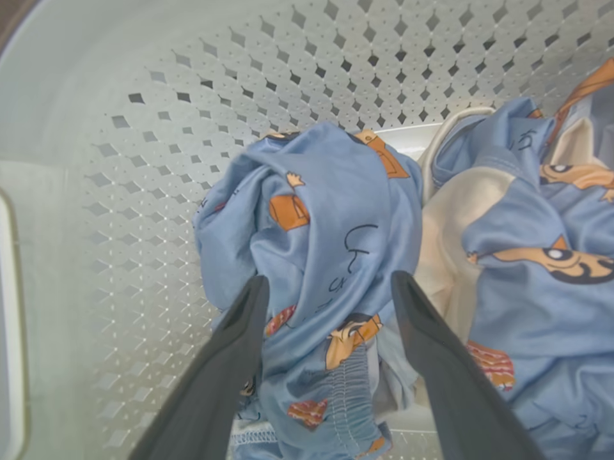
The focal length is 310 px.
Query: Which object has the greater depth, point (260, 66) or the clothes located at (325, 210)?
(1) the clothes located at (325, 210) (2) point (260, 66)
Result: (2)
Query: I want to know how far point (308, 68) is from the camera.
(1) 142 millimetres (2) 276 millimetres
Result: (1)
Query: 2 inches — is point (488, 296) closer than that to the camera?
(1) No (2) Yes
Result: (1)
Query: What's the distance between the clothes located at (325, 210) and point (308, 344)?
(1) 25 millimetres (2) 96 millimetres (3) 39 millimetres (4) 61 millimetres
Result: (4)
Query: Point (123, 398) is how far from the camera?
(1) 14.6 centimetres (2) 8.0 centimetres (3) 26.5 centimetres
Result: (1)
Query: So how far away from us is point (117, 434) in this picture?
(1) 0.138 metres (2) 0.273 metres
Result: (1)
